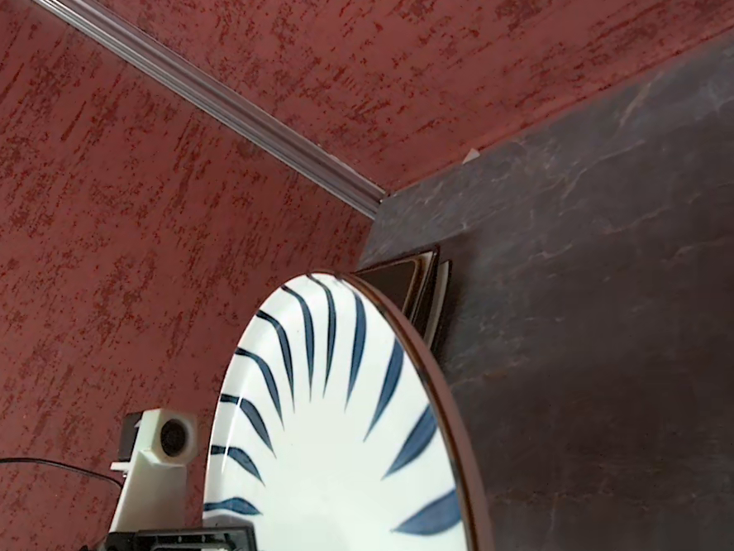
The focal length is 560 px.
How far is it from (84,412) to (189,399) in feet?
0.455

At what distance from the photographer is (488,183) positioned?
2.075 ft

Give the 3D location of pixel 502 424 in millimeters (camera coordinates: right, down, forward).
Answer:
(102, 109, 450)

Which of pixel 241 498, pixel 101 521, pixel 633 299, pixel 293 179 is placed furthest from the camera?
pixel 293 179

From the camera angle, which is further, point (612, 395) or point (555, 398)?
point (555, 398)

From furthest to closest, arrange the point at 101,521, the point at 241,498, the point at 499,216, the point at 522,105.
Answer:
1. the point at 101,521
2. the point at 522,105
3. the point at 499,216
4. the point at 241,498

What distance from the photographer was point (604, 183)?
1.594 ft

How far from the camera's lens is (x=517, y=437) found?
434 mm

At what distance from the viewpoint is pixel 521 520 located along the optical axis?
15.57 inches

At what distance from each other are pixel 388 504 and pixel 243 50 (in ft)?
2.089

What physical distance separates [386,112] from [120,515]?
0.547m

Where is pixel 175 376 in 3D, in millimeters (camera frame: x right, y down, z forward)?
(-270, 133, 747)

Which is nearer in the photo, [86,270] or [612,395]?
[612,395]

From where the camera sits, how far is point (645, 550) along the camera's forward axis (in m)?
0.322

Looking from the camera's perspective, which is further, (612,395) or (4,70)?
(4,70)

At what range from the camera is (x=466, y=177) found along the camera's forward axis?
2.238ft

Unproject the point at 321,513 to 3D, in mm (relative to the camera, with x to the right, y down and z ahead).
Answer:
(-21, 96, 236)

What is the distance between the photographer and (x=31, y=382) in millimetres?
656

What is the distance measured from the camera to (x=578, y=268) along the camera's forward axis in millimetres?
464

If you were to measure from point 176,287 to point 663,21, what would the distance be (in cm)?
60.8

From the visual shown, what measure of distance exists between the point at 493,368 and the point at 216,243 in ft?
1.522

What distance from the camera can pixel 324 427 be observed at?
0.234 m

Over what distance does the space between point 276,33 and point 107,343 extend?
42.8cm
